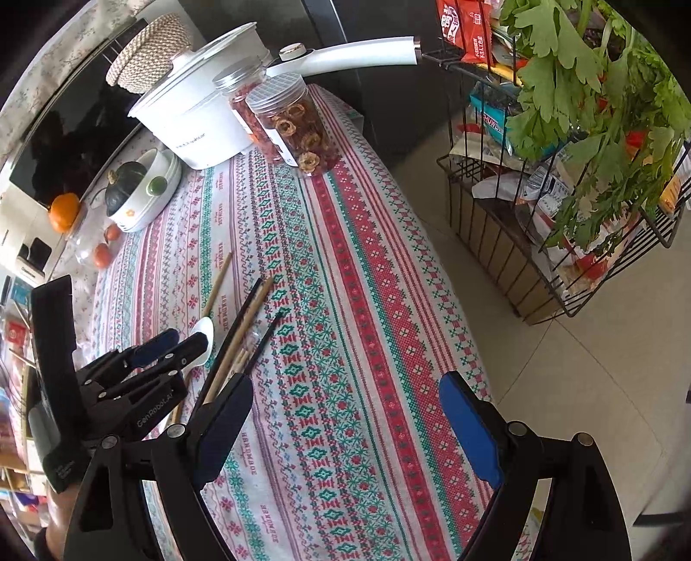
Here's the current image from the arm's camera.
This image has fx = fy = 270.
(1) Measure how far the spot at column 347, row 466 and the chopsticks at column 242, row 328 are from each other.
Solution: 154 millimeters
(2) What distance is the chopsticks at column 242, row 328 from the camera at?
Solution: 238 millimeters
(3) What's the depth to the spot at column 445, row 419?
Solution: 165 millimeters
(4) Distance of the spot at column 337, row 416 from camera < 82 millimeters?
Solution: no
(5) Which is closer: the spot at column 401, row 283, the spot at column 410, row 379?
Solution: the spot at column 410, row 379
